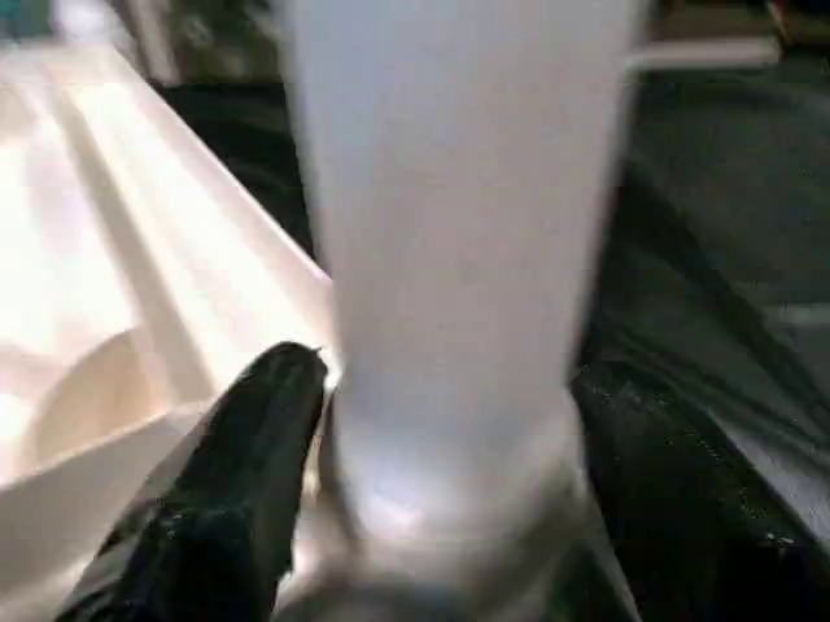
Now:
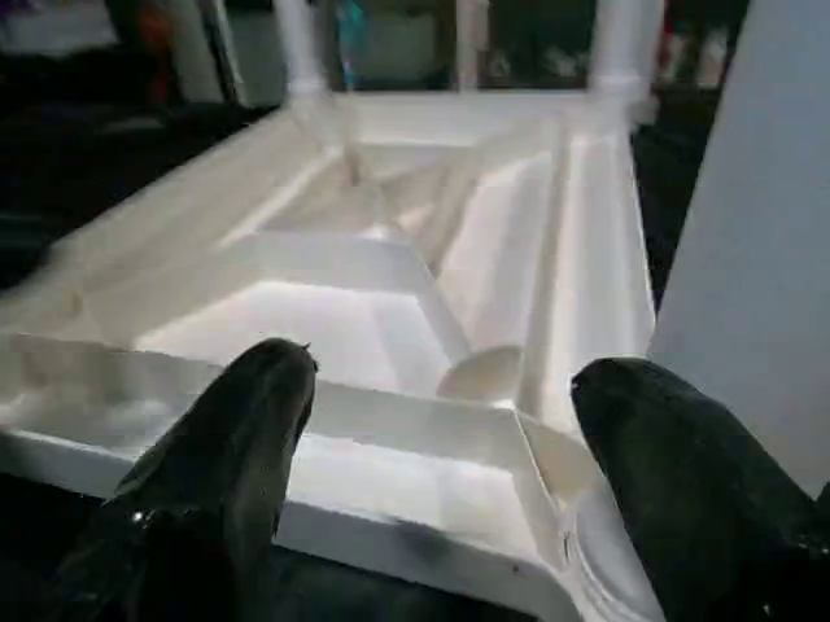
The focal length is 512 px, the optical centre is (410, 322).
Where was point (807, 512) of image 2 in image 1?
on the gripper
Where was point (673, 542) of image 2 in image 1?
on the gripper
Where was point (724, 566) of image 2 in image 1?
on the gripper
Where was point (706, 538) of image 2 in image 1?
on the gripper
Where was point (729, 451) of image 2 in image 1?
on the gripper
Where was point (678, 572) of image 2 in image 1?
on the gripper
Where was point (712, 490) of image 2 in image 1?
on the gripper
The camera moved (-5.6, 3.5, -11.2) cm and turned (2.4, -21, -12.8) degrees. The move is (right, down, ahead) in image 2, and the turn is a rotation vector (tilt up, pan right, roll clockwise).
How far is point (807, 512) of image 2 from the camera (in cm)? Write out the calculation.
Same point in image 1: it moves with the camera, so can't triangulate
Estimated depth ≈ 5.8 cm
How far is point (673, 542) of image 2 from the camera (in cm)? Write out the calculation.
Same point in image 1: it moves with the camera, so can't triangulate
Estimated depth ≈ 7.3 cm
